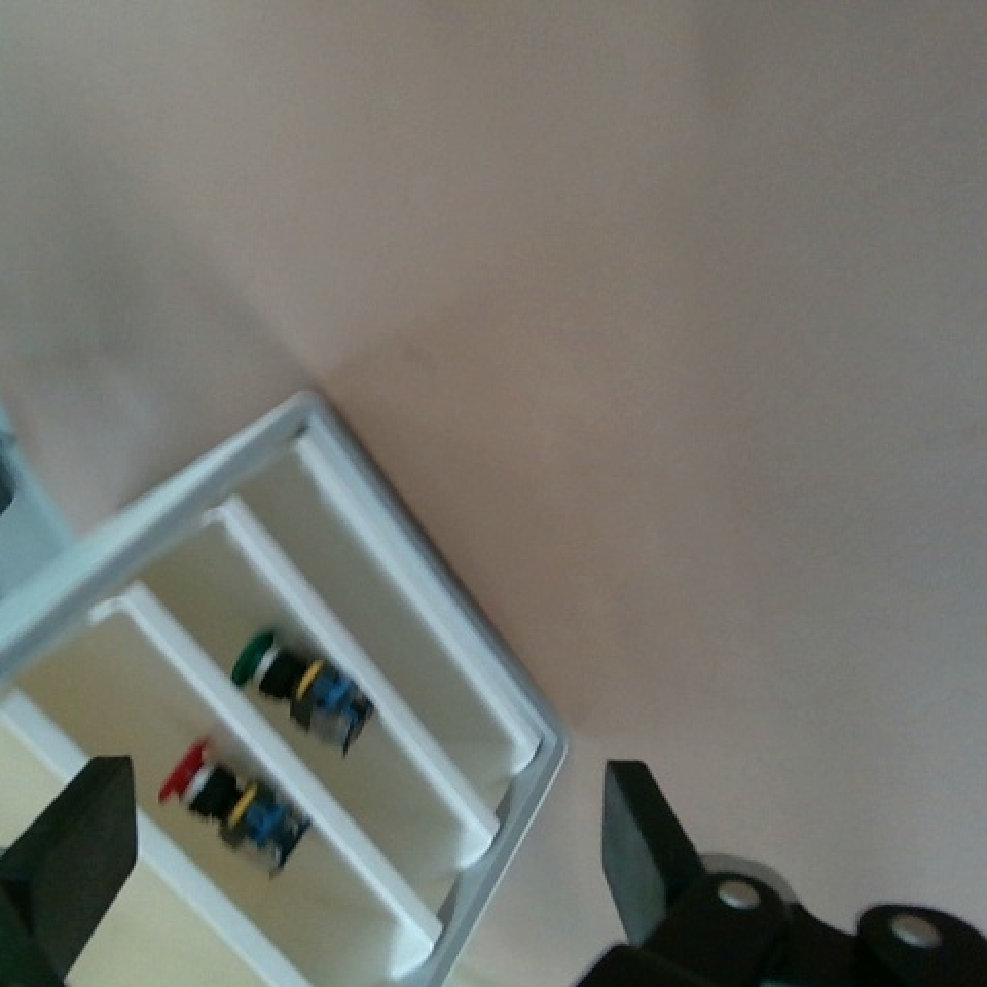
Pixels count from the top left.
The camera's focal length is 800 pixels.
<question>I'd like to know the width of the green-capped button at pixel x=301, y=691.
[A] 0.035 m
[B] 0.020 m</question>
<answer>[A] 0.035 m</answer>
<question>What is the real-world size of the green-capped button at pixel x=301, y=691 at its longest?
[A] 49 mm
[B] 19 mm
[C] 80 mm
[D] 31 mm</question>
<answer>[C] 80 mm</answer>
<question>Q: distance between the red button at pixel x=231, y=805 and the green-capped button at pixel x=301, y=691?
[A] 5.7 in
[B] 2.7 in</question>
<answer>[B] 2.7 in</answer>
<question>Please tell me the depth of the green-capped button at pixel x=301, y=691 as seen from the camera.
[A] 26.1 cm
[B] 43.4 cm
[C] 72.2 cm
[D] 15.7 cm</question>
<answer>[B] 43.4 cm</answer>
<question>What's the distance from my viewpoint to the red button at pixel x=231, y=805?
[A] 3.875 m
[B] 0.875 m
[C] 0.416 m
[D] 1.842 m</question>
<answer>[C] 0.416 m</answer>
